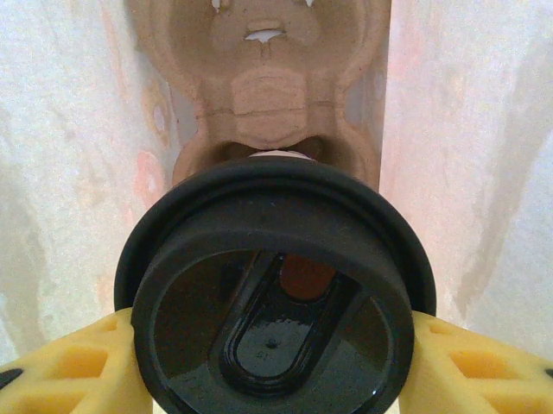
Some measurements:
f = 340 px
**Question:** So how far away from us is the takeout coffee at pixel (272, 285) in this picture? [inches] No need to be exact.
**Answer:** 3

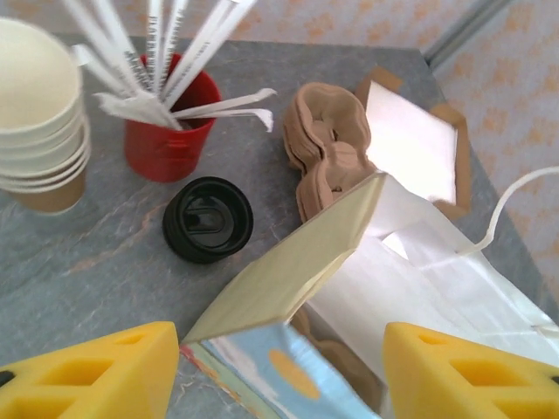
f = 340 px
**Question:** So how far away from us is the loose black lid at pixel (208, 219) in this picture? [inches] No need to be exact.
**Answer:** 15

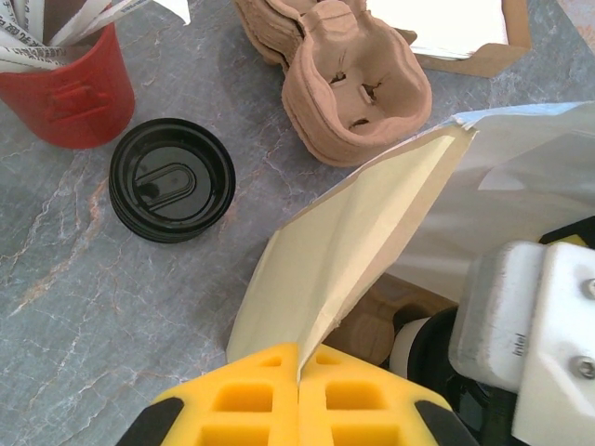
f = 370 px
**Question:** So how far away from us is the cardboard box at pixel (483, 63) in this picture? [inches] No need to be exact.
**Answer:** 17

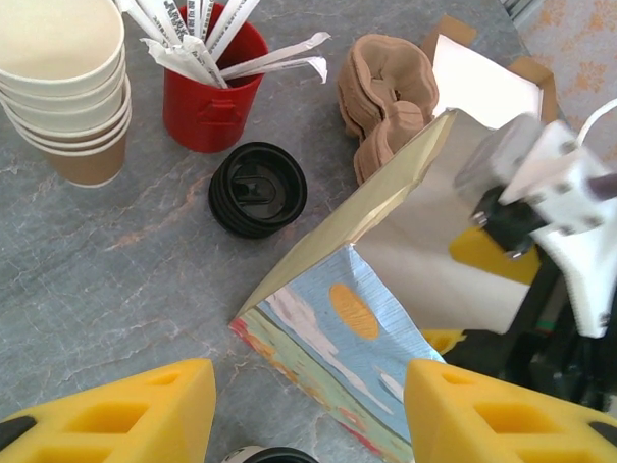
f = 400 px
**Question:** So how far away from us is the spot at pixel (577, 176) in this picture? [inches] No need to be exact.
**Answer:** 6

